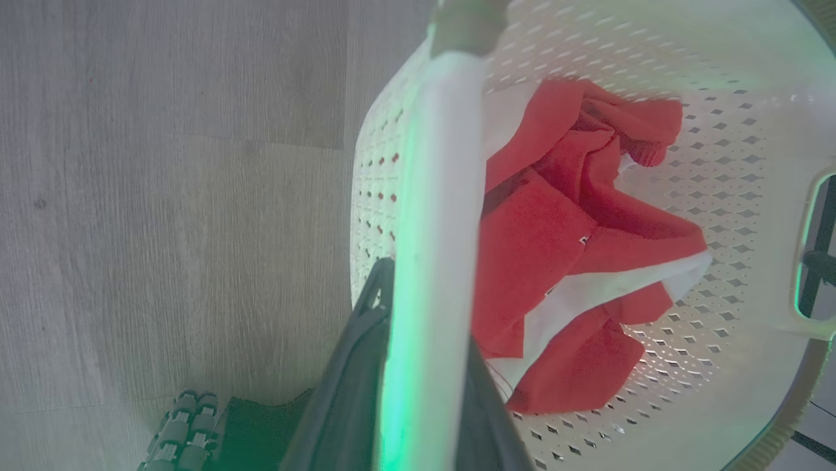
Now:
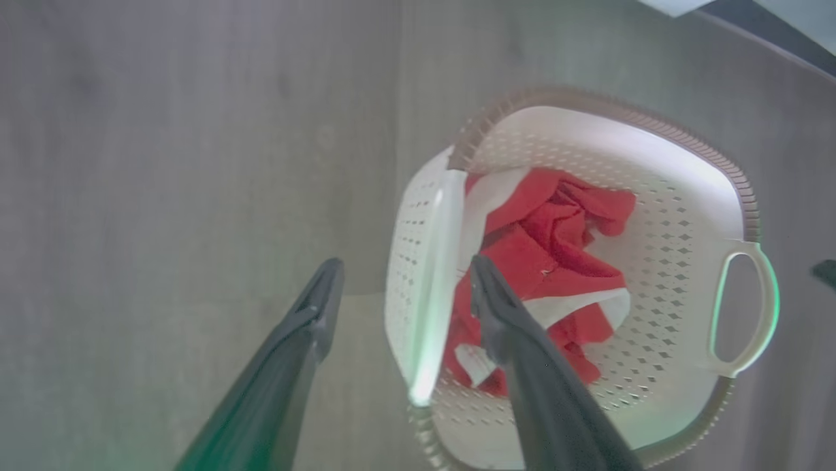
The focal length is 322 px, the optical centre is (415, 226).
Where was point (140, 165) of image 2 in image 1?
[147, 26]
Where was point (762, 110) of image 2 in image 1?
hidden
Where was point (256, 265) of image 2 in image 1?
[234, 110]
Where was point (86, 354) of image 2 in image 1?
[107, 166]
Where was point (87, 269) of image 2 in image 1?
[108, 101]
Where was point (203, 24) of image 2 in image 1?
out of view
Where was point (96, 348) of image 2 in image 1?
[115, 162]
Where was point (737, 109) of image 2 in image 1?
hidden
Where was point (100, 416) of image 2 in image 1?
[118, 214]
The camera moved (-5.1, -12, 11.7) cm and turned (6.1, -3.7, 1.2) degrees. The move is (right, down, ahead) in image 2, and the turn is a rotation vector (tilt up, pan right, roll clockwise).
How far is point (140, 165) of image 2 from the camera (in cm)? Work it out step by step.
In image 1: (147, 26)
Lens distortion: too large to triangulate
Estimated depth: about 23.9 cm
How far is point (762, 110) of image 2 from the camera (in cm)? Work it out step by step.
In image 1: hidden, so can't triangulate
Estimated depth: about 52.2 cm
